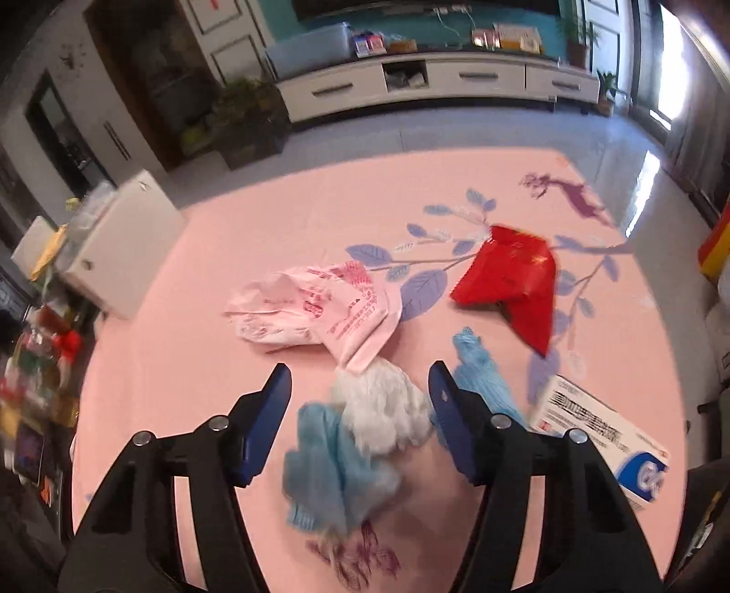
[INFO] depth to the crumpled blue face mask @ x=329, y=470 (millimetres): 112
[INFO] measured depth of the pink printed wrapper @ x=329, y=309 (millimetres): 169
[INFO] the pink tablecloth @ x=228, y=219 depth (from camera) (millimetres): 342
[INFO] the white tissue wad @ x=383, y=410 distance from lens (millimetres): 133
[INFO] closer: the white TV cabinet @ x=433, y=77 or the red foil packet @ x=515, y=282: red foil packet
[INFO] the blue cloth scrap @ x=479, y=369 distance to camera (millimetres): 146
